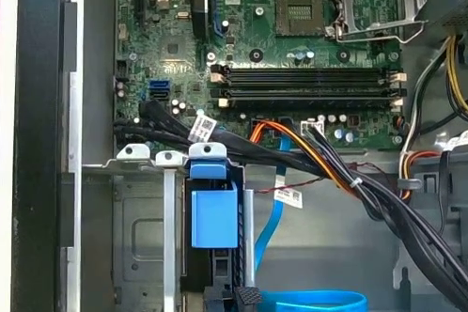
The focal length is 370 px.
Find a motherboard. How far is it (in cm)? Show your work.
Position in the image: (229, 12)
Endpoints: (117, 39), (397, 39)
Size in pixels = 397 − 117 = 280 px
True size ≈ 24.2 cm
Depth = focal length × true size / size in pixels = 370 × 24.2 / 280 = 32.0 cm
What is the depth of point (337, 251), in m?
0.329
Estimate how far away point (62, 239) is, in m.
0.159
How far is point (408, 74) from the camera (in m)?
0.330
